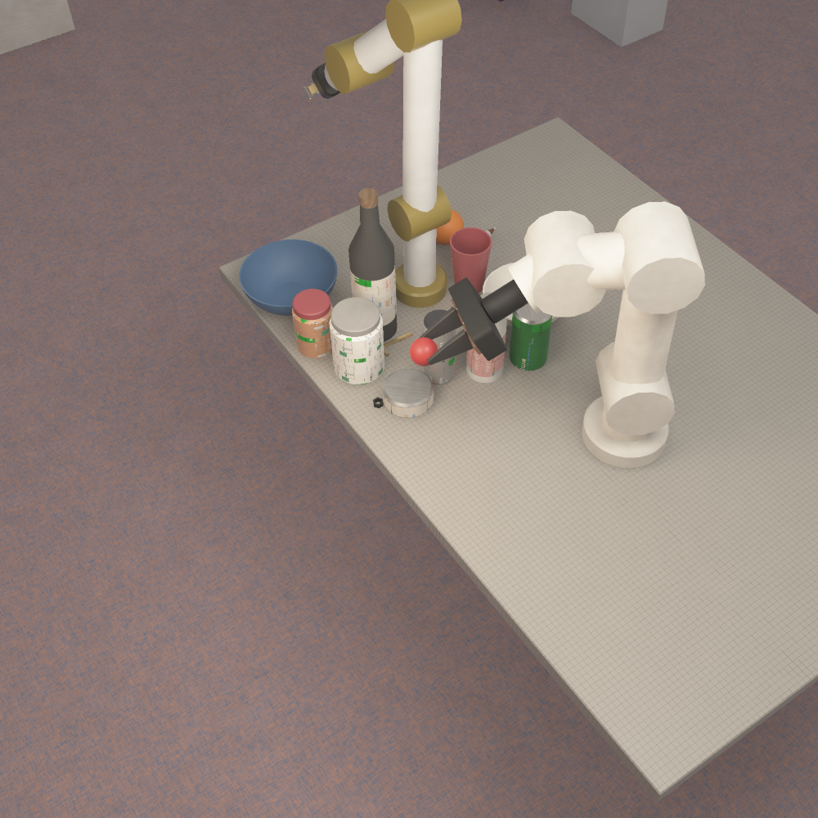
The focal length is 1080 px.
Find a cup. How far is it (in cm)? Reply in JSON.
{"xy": [470, 255], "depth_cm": 188.9}
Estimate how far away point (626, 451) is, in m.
1.699
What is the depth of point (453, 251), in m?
1.905
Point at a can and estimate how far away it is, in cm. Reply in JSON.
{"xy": [407, 393], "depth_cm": 178.4}
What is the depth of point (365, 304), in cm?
178.1
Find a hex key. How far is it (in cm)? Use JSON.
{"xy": [396, 341], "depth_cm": 190.1}
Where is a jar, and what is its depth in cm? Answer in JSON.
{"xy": [312, 322], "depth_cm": 181.2}
